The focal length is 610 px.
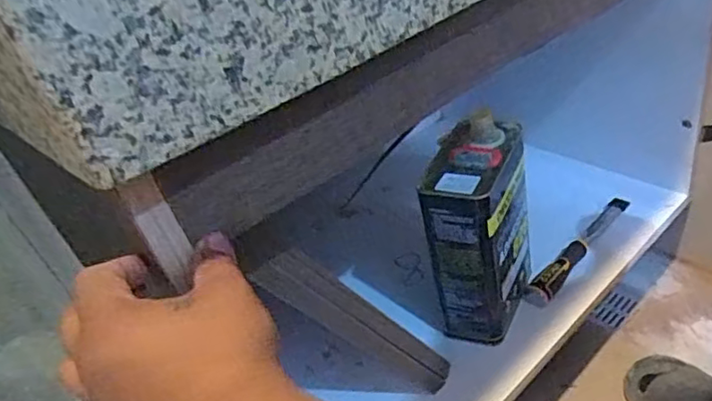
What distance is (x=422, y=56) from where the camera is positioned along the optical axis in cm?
45.4

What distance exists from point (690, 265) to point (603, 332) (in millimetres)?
241

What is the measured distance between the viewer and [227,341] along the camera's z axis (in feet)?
1.00

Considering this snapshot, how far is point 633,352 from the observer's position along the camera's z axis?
0.93 m

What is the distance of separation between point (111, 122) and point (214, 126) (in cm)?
4.7

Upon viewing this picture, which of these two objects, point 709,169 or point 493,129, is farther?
point 709,169

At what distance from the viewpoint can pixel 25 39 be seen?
0.28 metres

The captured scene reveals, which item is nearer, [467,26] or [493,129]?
[467,26]

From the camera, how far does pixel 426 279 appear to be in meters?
0.97

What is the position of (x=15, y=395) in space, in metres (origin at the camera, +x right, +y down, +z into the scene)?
(-0.400, 0.243, 0.842)

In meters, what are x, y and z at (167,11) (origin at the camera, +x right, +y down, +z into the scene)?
(-0.077, -0.081, 0.306)

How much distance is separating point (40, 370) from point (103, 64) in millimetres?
671

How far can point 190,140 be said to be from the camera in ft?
1.08

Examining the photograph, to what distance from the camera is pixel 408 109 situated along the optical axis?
1.534ft

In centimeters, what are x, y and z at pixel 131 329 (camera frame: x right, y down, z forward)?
(-9.9, 6.1, 30.8)

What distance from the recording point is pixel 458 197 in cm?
68.7

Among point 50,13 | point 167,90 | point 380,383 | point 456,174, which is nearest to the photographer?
point 50,13

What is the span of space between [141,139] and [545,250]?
2.965 feet

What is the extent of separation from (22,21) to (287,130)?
0.500ft

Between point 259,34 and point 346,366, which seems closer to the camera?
point 259,34

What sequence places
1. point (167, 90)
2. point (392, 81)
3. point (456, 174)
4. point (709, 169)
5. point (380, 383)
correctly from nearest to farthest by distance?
point (167, 90) → point (392, 81) → point (456, 174) → point (380, 383) → point (709, 169)

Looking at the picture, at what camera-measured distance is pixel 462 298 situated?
2.533 ft

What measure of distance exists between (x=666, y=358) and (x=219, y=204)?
75.4 cm
